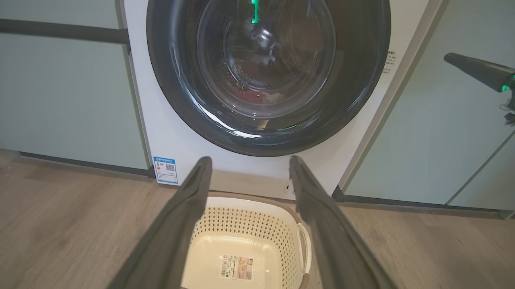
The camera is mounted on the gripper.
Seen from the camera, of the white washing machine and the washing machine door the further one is the white washing machine.
